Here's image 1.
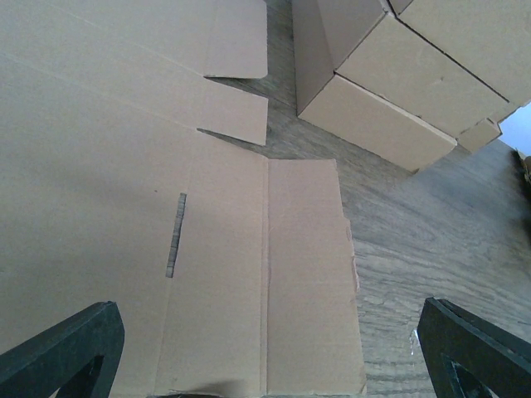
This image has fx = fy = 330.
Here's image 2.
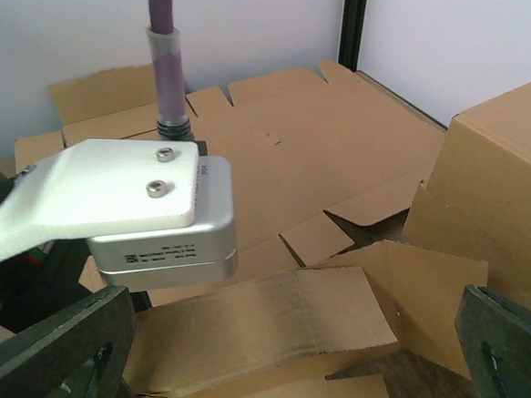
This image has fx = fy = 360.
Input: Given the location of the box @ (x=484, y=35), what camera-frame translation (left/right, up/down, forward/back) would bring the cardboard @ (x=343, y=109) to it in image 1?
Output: 9.7 cm to the right, 4.1 cm up, 6.9 cm back.
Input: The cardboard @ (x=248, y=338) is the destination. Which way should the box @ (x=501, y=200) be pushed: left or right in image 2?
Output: Left.
